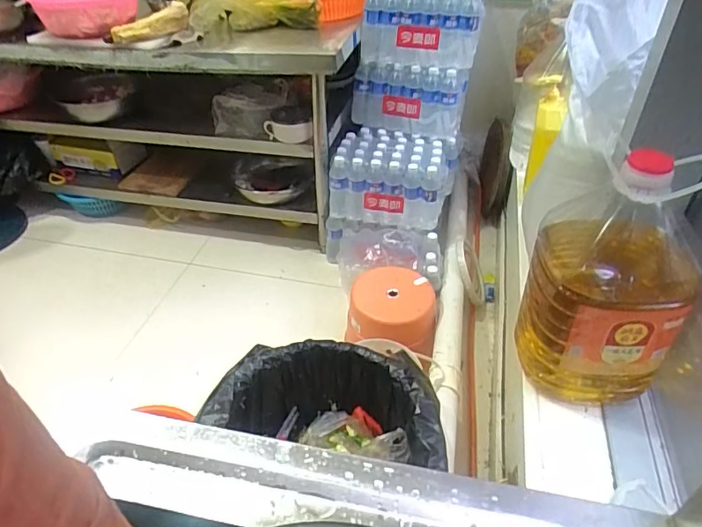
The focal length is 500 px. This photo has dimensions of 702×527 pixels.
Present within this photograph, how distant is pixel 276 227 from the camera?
2.222m

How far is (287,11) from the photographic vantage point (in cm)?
178.4

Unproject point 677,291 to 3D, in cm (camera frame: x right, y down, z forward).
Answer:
(55.5, 4.7, 86.5)

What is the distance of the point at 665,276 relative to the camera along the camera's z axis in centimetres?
86.6

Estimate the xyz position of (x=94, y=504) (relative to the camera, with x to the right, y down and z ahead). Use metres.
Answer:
(-0.120, 0.112, 0.229)

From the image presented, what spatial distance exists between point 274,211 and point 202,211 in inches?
14.30

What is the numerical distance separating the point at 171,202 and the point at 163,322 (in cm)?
57.2

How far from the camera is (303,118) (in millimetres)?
1781

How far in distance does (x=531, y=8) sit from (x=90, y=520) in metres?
2.110

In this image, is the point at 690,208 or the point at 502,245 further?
the point at 502,245

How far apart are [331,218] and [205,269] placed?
623 millimetres

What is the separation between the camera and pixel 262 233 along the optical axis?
2.280 meters

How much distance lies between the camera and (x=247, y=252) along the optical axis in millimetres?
2270

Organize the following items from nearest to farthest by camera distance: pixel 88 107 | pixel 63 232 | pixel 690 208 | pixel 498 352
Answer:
pixel 690 208
pixel 498 352
pixel 88 107
pixel 63 232

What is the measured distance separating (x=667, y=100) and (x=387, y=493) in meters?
0.928

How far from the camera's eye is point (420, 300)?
5.006 ft

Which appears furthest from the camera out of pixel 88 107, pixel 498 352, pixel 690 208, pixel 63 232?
pixel 63 232

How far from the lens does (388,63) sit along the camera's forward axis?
1803 mm

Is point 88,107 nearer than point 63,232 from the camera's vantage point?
Yes

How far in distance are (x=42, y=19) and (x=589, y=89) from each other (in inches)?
74.27

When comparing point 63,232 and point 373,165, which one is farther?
point 63,232

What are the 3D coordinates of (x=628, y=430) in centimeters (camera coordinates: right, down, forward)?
(56.4, 34.1, 103.3)

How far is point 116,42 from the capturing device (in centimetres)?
165.4
